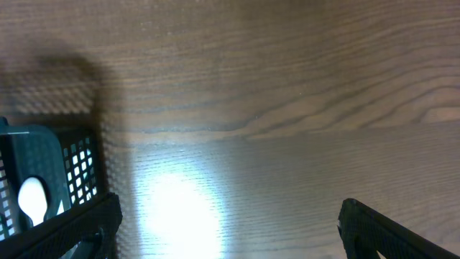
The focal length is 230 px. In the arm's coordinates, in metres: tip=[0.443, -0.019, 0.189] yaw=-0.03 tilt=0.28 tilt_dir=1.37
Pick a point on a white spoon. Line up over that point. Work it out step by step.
White spoon: at (32, 202)
Going straight down, the gripper lands at: (221, 132)
Offset right in the image: about -0.238 m
Offset up in the image: about -0.089 m
Image right, in the arm's axes = (cos(yaw), sin(yaw)) = (cos(-0.03), sin(-0.03)) = (1.000, -0.030)
Image up, in the arm's axes = (-sin(yaw), cos(yaw)) = (0.030, 1.000)
Move = offset right * image right + offset up * image up = -0.238 * (1.000, -0.030) + (-0.089) * (0.030, 1.000) = (-0.241, -0.082) m
Target = tip + move = (0.443, -0.019) + (-0.241, -0.082) = (0.202, -0.101) m
Length of the move = sqrt((-0.241)^2 + (-0.082)^2) = 0.255 m
Lined up before the move (within 0.02 m)? 0.255 >= 0.02, so no
